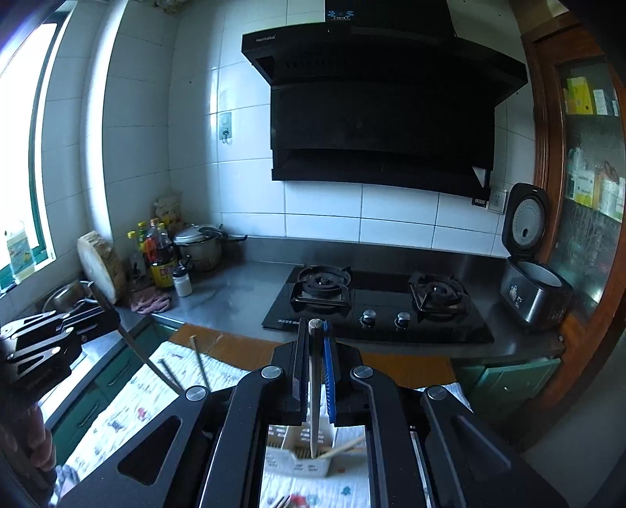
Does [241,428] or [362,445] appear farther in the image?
[362,445]

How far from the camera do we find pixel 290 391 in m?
0.074

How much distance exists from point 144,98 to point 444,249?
1.583m

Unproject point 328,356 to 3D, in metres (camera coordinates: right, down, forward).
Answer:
(0.006, 0.036, 0.093)

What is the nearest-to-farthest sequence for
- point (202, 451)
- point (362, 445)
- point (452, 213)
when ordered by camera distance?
point (202, 451) → point (362, 445) → point (452, 213)

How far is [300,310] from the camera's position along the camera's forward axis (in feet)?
2.552

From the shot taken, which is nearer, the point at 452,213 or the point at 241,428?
the point at 241,428

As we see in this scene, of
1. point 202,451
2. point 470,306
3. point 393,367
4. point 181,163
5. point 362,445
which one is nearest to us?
point 202,451

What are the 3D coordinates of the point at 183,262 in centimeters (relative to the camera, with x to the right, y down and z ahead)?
(-48.3, -1.4, 81.7)

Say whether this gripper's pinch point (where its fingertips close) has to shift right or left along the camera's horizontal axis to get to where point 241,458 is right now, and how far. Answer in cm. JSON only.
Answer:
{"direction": "left", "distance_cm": 1.8}

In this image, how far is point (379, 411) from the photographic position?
0.196 ft

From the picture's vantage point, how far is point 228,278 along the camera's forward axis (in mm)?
975

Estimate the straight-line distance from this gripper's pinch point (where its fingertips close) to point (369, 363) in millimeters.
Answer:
495

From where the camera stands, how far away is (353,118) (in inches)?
29.08

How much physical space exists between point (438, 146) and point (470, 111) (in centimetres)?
21.8

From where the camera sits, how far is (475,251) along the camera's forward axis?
927 mm

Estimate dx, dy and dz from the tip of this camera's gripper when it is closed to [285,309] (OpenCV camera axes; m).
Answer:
(-0.087, 0.106, 0.647)

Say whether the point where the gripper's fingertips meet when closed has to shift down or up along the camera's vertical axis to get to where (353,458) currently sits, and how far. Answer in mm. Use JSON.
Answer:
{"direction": "down", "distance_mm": 304}

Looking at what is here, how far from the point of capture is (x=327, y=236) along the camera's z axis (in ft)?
3.449

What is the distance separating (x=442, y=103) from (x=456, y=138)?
143mm

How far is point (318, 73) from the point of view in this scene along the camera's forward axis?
656 millimetres

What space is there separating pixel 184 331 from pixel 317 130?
2.676 feet

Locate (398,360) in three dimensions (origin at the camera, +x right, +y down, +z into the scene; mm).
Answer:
(222, 243, 555)

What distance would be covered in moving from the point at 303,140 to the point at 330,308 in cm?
61.5

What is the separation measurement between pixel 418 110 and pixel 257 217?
2.702ft

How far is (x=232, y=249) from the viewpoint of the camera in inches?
44.60

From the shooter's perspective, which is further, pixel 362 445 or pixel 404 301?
pixel 404 301
